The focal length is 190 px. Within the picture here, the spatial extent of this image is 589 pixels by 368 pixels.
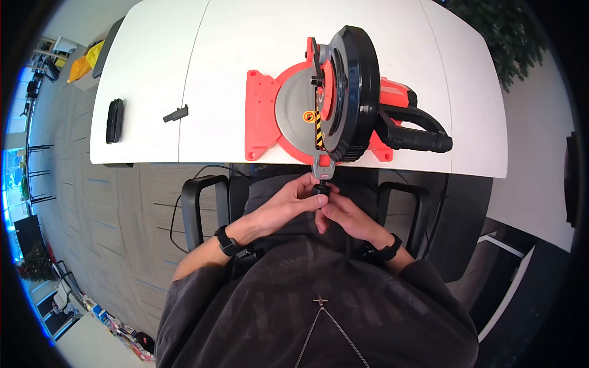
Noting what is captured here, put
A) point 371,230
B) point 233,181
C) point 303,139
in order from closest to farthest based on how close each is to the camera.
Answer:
point 303,139 < point 371,230 < point 233,181

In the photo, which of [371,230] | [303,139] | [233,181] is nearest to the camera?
[303,139]

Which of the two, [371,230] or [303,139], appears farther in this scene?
[371,230]

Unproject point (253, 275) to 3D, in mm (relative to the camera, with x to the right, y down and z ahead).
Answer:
(-61, 154, 271)

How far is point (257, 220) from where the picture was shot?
1.004ft

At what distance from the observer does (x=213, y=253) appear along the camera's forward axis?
31.6cm

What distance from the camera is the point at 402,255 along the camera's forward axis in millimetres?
326

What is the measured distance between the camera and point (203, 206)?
1170 mm

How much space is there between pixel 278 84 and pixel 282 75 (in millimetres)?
24

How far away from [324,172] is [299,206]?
6.7 centimetres

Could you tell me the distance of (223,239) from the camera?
318 mm

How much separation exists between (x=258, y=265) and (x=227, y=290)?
7.3 cm

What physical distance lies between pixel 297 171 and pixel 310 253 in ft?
0.634

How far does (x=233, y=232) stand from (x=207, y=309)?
5.75 inches

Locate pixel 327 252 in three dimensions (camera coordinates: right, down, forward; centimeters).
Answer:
(7.3, 14.7, 35.9)

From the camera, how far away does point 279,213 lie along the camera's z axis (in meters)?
0.296

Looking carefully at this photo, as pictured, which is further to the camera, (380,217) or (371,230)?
(380,217)

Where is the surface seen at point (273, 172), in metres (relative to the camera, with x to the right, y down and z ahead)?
(-0.042, -0.017, 0.451)

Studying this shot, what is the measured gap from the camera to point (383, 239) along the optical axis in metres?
0.320

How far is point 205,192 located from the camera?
1158mm

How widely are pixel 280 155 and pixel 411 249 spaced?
39.0 centimetres

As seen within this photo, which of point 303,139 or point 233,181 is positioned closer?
point 303,139

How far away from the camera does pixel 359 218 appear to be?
0.313 metres
